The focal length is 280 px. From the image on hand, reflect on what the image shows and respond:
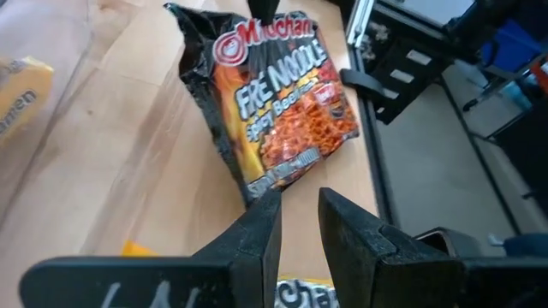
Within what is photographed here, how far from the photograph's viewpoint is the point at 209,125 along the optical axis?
0.556ft

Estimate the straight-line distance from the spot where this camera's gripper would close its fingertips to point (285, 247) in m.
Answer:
0.074

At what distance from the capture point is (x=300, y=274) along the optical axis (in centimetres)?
16.6

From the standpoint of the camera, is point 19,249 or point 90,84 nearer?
point 19,249

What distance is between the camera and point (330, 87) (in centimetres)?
21.9

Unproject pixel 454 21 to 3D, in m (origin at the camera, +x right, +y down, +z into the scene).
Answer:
(0.321, -0.244, 0.496)

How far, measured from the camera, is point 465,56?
0.492 m

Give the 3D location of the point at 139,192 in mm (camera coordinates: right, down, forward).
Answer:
(-80, 21, 162)

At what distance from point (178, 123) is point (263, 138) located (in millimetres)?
70

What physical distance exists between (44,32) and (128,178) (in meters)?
0.146

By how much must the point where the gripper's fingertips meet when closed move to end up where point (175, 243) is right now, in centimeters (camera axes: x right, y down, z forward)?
(-6.5, 2.9, 4.3)

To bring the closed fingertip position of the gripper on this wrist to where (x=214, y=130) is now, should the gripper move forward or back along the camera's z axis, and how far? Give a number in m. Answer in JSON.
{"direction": "forward", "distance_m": 0.060}

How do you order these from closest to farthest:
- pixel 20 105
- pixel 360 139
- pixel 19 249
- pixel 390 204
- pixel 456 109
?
pixel 19 249
pixel 20 105
pixel 390 204
pixel 360 139
pixel 456 109

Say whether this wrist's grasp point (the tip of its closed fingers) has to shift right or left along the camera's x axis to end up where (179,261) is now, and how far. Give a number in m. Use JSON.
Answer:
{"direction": "left", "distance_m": 0.022}

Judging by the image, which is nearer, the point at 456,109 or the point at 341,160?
the point at 341,160

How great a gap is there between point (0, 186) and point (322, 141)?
0.608 feet

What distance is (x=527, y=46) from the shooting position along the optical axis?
172.6 centimetres

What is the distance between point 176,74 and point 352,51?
0.246 meters

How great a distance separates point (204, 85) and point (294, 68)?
0.070 m

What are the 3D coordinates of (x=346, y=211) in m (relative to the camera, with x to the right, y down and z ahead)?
(0.021, 0.016, 0.083)

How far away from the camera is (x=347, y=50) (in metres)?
0.369

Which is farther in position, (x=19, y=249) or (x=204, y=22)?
(x=204, y=22)

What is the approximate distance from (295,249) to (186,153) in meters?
0.097

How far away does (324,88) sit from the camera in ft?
0.706

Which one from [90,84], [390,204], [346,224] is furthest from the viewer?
[390,204]

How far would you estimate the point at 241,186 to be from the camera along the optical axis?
0.163m

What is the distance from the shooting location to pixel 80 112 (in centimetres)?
17.9
